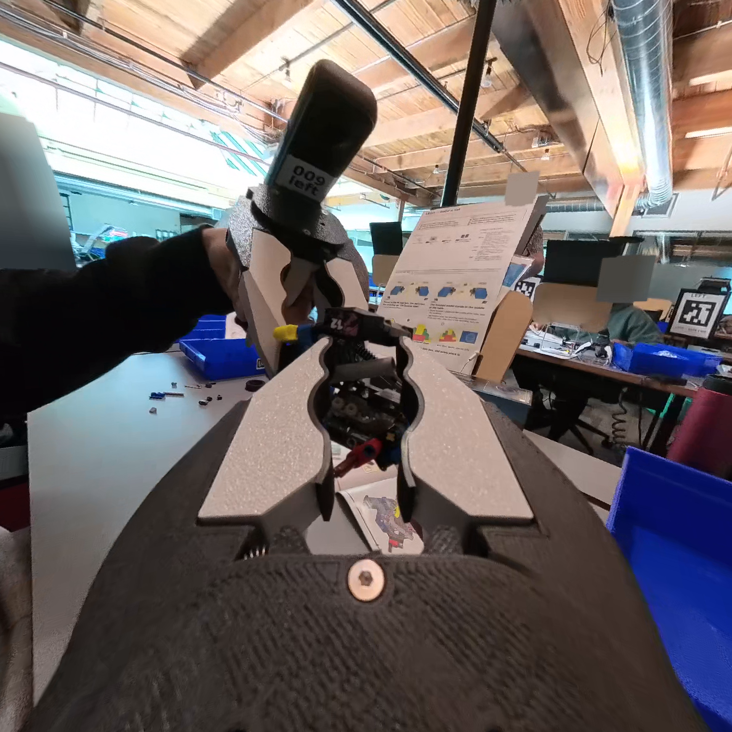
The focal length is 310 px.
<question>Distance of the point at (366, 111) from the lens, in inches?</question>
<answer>7.2 inches.</answer>
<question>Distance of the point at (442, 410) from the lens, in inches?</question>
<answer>3.5 inches.</answer>
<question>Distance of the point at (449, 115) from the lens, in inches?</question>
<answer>175.0 inches.</answer>
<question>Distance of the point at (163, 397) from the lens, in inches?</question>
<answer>24.1 inches.</answer>
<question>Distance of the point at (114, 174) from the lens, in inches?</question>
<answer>190.2 inches.</answer>
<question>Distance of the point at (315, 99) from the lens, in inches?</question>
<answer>6.9 inches.</answer>
